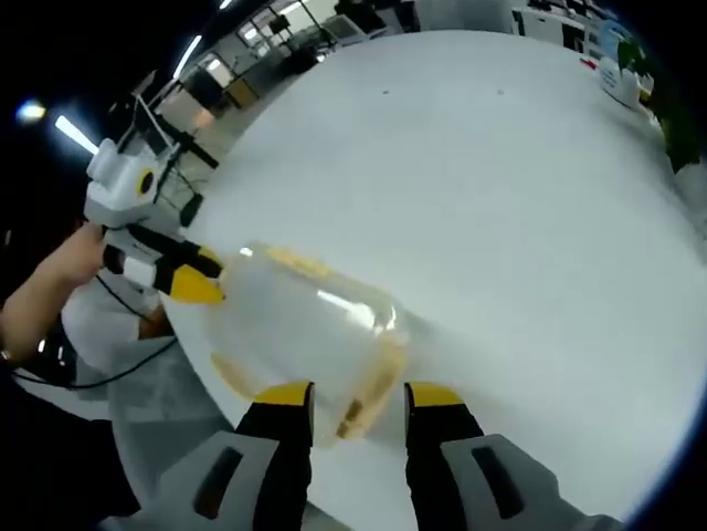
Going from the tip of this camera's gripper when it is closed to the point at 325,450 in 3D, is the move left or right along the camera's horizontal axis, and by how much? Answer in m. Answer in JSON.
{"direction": "left", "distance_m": 0.042}

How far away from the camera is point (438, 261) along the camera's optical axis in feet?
0.656

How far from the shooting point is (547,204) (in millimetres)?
168

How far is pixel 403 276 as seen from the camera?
0.209 meters

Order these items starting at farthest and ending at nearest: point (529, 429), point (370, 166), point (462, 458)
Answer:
1. point (370, 166)
2. point (529, 429)
3. point (462, 458)

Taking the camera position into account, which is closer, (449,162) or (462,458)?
(462,458)

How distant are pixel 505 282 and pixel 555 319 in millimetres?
56

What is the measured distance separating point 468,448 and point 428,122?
1.162 feet

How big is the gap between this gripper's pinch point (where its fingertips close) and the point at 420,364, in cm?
6.5

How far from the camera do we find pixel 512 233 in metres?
0.177

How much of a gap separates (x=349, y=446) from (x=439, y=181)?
0.279m

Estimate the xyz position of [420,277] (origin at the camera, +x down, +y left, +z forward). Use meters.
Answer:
(0.003, -0.056, 0.202)

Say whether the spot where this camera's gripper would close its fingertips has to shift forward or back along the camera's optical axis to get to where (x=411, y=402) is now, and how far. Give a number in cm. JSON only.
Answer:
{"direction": "back", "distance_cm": 3.8}

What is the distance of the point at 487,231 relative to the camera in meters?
0.189

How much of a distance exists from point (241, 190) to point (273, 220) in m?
0.171

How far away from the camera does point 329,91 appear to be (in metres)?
0.456

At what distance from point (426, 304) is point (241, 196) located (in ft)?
1.304

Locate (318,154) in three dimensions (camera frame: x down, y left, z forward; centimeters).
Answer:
(-19.2, 6.3, 34.0)

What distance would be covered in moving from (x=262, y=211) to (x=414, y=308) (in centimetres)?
28.0

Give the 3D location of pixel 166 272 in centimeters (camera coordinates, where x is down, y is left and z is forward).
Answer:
(0.0, 15.9, 14.6)

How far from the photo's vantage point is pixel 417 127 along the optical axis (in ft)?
0.903

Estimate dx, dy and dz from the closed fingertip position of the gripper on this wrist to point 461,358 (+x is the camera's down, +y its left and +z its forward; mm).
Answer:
(12, -70, 35)

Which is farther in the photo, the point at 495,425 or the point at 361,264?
the point at 361,264

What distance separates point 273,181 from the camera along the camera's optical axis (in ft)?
1.196

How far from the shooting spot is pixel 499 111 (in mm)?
230

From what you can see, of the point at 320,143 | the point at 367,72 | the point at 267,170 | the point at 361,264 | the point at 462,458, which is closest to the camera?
the point at 462,458

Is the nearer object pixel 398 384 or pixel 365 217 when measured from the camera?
pixel 398 384
